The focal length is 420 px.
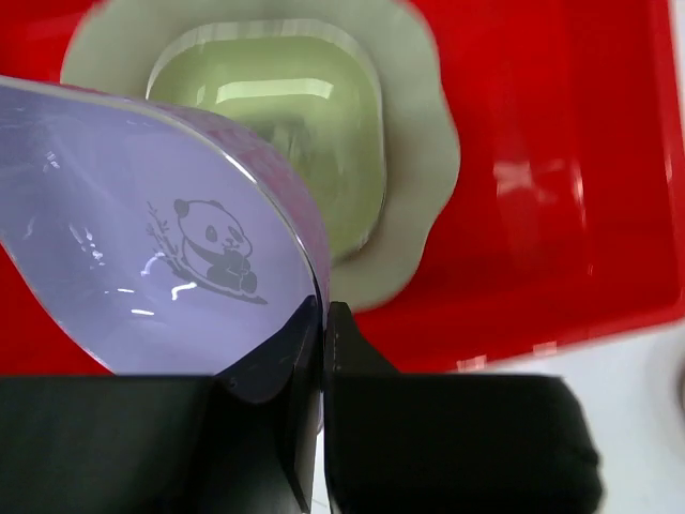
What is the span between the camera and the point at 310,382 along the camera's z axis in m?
0.10

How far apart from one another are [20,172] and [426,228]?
0.621 ft

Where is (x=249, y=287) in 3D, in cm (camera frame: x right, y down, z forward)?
(-3.5, 1.0, 16.0)

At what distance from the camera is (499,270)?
0.32 meters

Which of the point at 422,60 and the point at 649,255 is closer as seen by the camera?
the point at 422,60

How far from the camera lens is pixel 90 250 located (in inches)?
6.44

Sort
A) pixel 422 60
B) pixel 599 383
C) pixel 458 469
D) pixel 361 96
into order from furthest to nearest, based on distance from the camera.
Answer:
pixel 599 383 → pixel 361 96 → pixel 422 60 → pixel 458 469

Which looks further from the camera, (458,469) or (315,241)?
(315,241)

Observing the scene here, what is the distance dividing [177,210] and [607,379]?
0.35 m

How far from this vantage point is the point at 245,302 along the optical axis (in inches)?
6.53

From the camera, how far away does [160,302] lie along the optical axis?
175 mm

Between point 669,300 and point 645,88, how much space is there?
0.13 m

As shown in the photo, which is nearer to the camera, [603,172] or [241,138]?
[241,138]

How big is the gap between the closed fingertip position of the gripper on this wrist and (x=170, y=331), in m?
0.08

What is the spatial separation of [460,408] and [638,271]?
12.07 inches

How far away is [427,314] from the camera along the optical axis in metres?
0.31

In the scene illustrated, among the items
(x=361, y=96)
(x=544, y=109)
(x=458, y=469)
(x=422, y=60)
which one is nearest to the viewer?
(x=458, y=469)

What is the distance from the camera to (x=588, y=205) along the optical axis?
0.31m

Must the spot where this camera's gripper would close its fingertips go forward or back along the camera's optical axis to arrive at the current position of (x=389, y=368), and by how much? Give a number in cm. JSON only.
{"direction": "back", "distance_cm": 6.4}

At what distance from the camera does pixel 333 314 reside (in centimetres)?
12.3

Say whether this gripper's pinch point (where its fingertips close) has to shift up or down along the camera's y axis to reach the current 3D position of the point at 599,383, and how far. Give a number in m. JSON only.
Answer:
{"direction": "down", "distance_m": 0.083}

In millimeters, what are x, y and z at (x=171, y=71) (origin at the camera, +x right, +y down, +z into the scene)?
(-103, -114, 251)

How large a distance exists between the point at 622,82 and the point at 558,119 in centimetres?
5.1

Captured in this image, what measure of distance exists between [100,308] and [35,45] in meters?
0.23

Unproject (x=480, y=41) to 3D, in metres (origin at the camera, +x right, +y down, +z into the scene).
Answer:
(0.098, -0.157, 0.298)

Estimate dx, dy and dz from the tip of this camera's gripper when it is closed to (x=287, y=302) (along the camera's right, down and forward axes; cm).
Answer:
(-1.5, -0.1, 0.9)

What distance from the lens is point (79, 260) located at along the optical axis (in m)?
0.16
